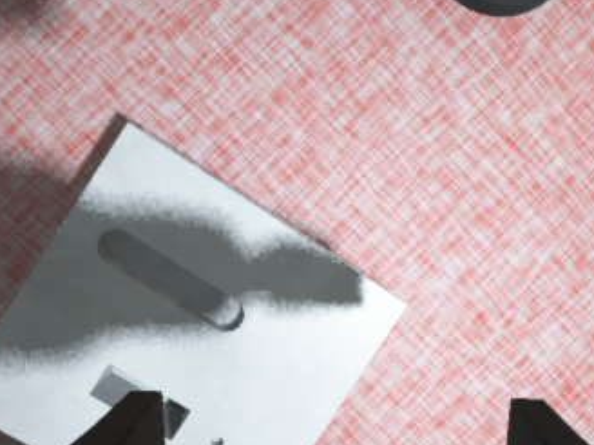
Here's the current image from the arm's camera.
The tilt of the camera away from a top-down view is 3 degrees.
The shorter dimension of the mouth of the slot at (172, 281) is 0.017 m.
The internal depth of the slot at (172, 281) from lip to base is 0.010 m.
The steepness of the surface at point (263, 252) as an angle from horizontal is 0 degrees.
